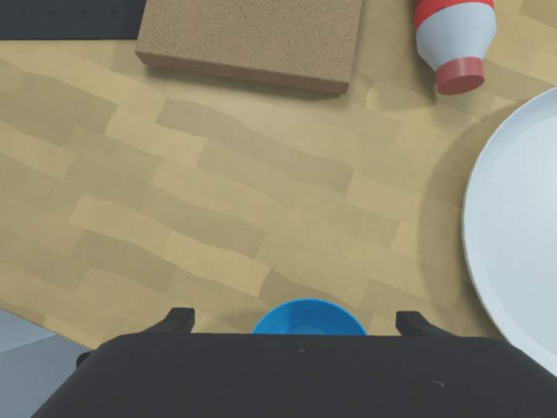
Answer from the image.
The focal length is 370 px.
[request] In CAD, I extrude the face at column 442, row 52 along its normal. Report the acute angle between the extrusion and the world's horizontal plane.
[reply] 29°
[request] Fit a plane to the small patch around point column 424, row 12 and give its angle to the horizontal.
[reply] 70°
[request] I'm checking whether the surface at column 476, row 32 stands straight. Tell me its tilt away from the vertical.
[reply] 59°
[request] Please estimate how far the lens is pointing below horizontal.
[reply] 82°
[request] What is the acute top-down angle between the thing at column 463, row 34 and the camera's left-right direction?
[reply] 88°
